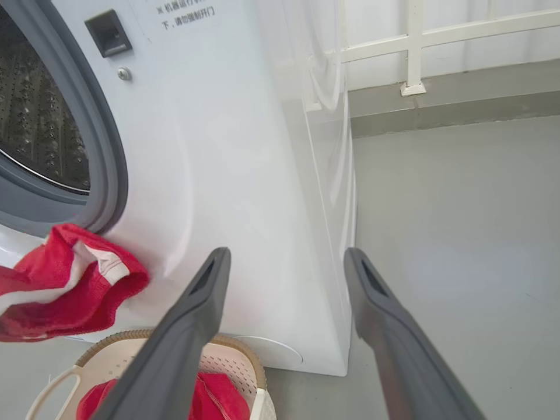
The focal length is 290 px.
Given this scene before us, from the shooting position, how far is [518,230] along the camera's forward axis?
0.557 metres

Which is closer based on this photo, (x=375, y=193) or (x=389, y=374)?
(x=389, y=374)

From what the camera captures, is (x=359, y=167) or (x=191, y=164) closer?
(x=191, y=164)

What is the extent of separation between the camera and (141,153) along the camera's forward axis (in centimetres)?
22.9

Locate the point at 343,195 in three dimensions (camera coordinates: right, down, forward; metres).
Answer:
(0.094, -0.022, 0.429)

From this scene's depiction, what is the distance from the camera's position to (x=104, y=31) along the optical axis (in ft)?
0.573

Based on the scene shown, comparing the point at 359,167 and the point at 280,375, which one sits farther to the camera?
the point at 359,167

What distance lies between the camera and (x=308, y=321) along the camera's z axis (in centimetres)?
30.7

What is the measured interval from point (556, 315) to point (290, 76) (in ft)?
1.775

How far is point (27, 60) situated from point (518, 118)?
49.02 inches

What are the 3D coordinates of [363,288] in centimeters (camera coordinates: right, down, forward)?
(2.4, 2.3, 8.1)

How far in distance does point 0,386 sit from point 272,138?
844 mm

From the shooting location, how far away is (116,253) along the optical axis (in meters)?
0.281

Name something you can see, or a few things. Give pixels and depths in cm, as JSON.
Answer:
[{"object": "white railing", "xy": [412, 46], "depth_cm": 93.1}]

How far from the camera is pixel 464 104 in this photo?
886 millimetres

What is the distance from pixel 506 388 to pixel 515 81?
0.957m

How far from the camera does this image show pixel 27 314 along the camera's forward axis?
0.834ft

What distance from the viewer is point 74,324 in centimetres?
26.3
